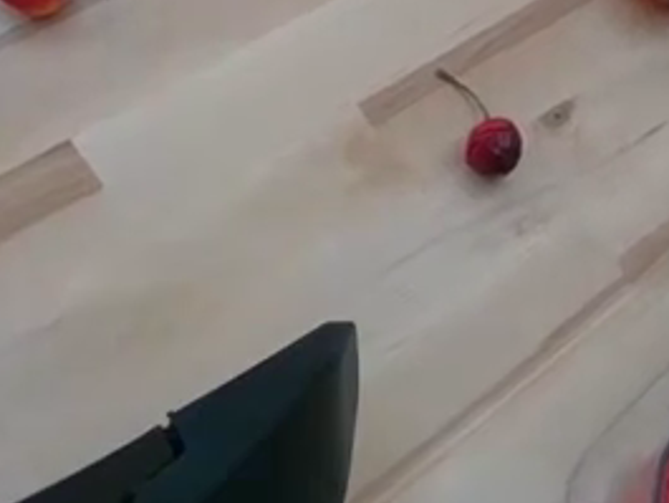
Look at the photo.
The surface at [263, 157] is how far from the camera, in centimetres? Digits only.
31.8
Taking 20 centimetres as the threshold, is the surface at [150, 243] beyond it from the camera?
yes
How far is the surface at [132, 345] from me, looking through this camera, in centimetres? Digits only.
29.8
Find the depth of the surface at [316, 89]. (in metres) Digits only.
0.327
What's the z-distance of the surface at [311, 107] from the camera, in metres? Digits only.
0.325
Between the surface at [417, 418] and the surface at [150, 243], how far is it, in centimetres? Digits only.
11.4
